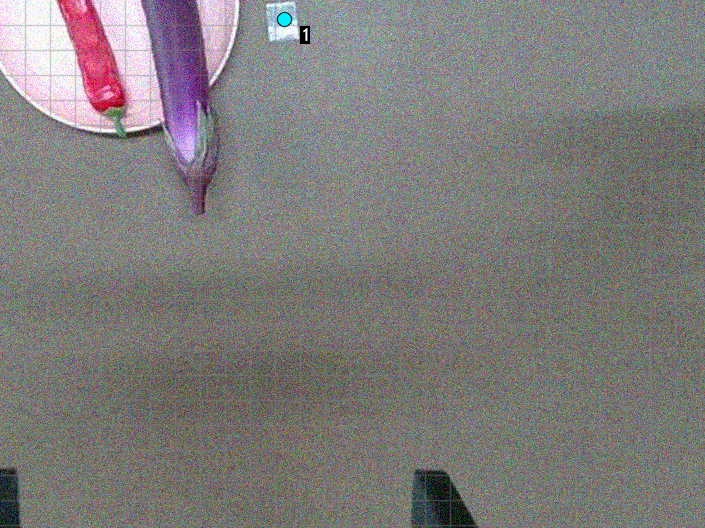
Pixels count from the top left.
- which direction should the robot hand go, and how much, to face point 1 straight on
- Right: 2.9 cm / up: 20.0 cm.
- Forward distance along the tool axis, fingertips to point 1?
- 39.0 cm.
